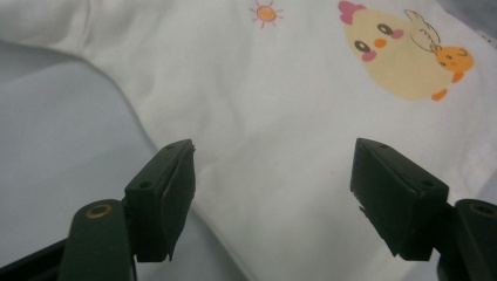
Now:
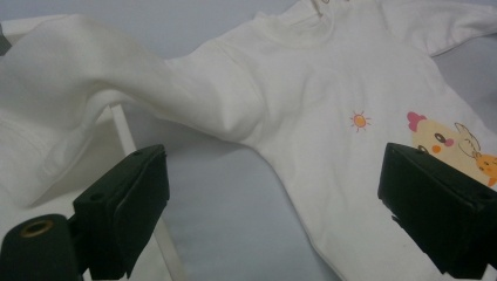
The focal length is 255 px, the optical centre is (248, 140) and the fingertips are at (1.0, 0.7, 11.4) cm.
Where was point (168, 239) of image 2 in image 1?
out of view
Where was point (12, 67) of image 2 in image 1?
out of view
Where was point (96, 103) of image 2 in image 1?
out of view
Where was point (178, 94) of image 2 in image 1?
out of view
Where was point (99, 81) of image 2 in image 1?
out of view
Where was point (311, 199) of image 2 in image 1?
[177, 121]
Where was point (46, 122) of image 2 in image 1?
out of view
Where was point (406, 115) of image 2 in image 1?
[336, 5]
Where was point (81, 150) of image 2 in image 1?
out of view
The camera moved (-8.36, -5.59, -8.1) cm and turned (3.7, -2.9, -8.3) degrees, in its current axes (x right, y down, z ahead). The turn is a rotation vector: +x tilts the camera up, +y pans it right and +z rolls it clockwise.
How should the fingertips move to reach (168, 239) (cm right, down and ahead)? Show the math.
Match in image 1: out of view, so can't triangulate
Depth by eye ~ 11.4 cm
Right of the camera = (x - centre x) * depth / focal length = (168 - 248) * 11.4 / 255 = -3.6 cm
Down from the camera = (y - centre y) * depth / focal length = (239 - 140) * 11.4 / 255 = 4.4 cm
From the fingertips = (right, down, depth) - fingertips = (-3.6, 4.4, 11.4) - (1.0, 0.7, 11.4) = (-4.6, 3.7, 0.0) cm
Is that point where the fingertips would close? no
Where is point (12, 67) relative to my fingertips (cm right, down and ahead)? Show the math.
Match in image 1: out of view, so can't triangulate
Depth by eye ~ 15.0 cm
Right of the camera ~ -14.0 cm
Down from the camera ~ -4.4 cm
From the fingertips = (right, down, depth) - fingertips = (-14.0, -4.4, 15.0) - (1.0, 0.7, 11.4) = (-15.0, -5.1, 3.6) cm
Is that point where the fingertips would close? no
